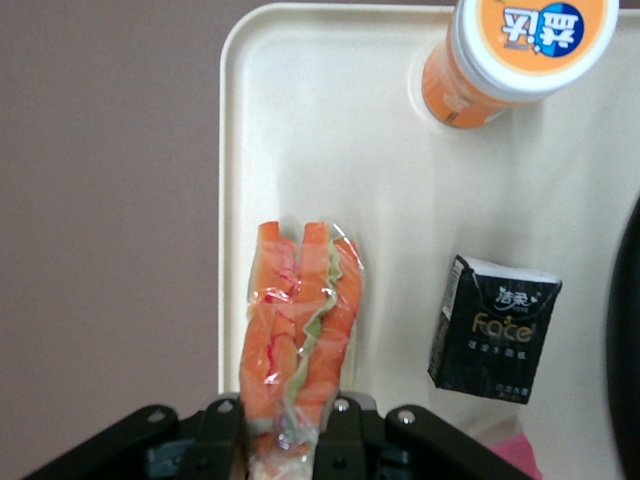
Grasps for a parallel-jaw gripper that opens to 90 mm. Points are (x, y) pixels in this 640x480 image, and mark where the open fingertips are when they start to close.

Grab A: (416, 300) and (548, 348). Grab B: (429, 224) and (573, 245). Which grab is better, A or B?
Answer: A

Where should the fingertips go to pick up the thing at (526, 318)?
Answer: [[416, 308], [548, 336]]

